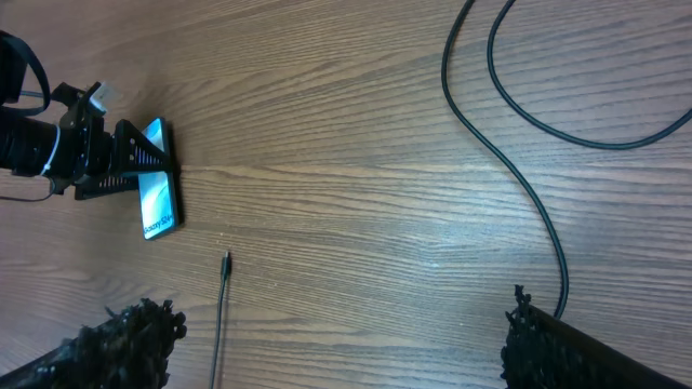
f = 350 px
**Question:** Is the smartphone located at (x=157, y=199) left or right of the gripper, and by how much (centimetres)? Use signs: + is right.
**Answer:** -24.8

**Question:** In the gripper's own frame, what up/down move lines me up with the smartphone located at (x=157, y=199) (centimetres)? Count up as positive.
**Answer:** -12.8

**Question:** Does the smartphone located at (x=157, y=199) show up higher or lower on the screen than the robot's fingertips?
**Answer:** Higher

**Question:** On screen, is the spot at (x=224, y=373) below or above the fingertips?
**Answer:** Below

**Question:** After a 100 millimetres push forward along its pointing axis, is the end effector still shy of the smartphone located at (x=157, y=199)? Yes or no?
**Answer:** Yes

